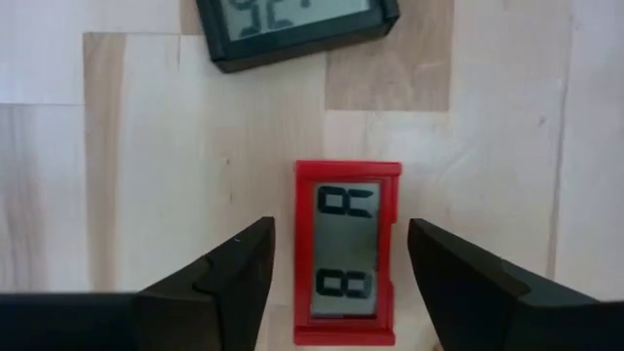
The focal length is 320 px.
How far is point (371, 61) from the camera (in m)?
0.115
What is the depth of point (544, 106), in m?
0.116
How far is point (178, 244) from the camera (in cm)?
11.8
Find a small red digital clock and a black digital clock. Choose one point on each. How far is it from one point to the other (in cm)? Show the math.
Small red digital clock: pixel (348, 251), depth ≈ 10.4 cm
Black digital clock: pixel (292, 23), depth ≈ 10.2 cm
Difference in the image plane ≈ 7.6 cm
Depth difference = 10.4 − 10.2 = 0.2 cm
Distance = √(difference in the image plane² + depth difference²) = √(7.6² + 0.2²) = 7.6 cm
